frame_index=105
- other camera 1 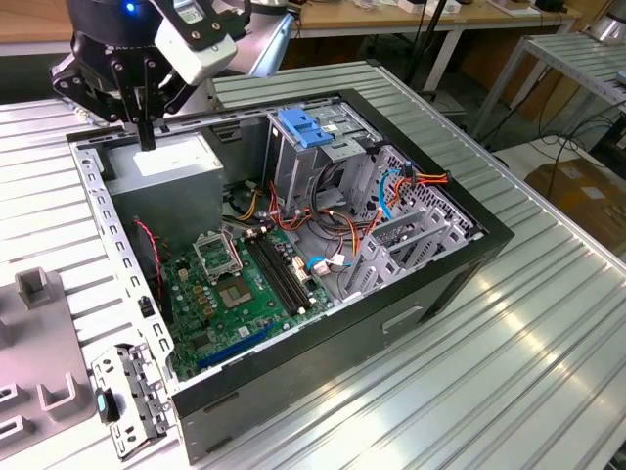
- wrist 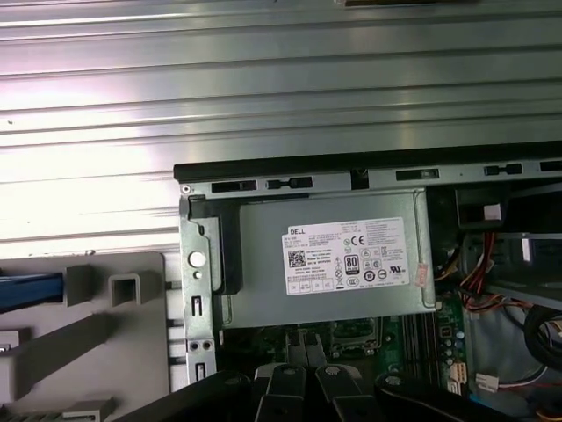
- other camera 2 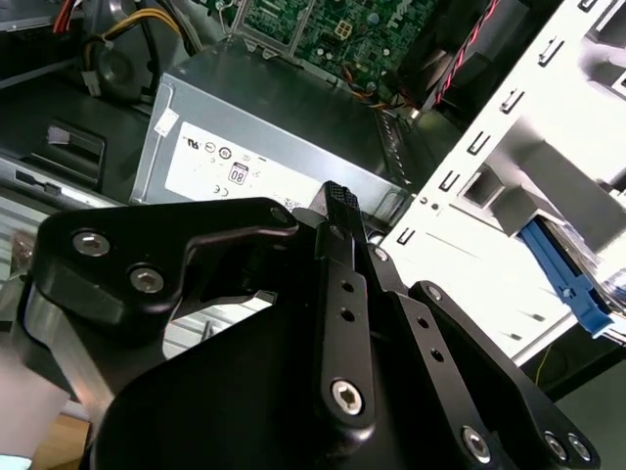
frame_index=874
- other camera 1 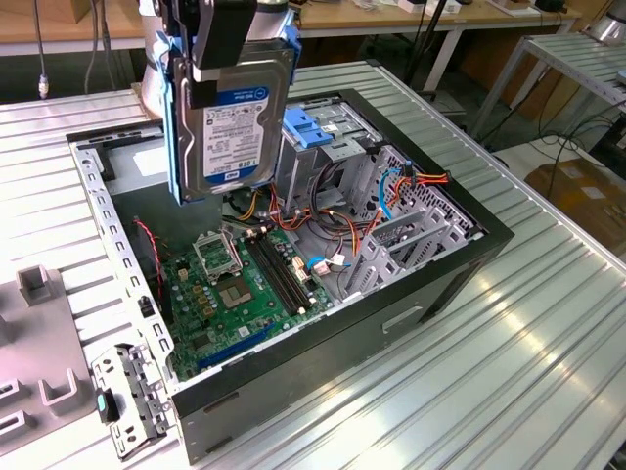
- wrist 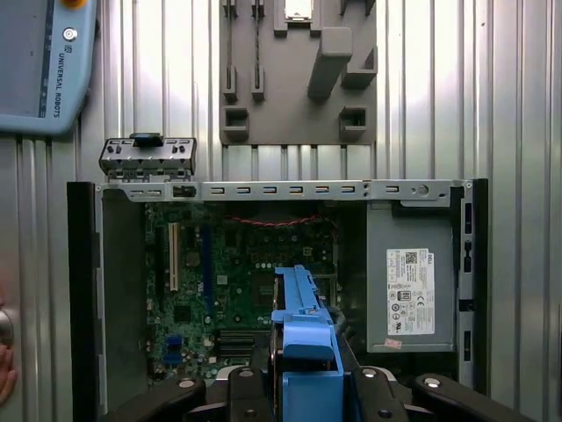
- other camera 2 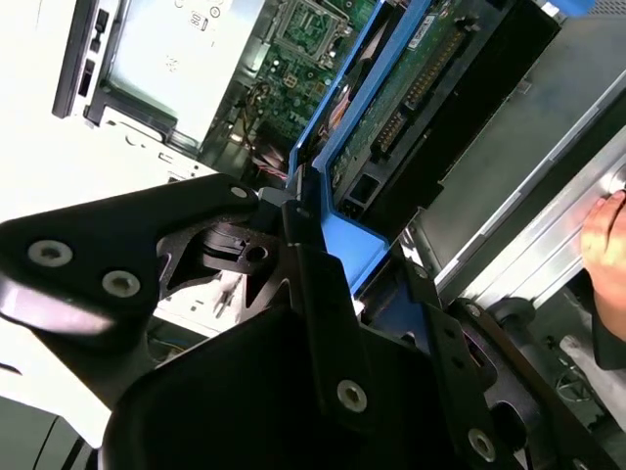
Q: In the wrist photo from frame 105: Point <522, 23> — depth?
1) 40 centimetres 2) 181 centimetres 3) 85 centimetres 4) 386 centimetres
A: 1) 40 centimetres
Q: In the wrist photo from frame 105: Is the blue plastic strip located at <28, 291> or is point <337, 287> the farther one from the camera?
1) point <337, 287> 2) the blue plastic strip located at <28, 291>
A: 2) the blue plastic strip located at <28, 291>
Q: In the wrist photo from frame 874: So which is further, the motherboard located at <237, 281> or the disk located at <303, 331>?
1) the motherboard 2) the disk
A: 1) the motherboard
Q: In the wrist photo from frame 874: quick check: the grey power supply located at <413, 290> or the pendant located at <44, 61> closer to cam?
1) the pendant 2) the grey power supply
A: 2) the grey power supply
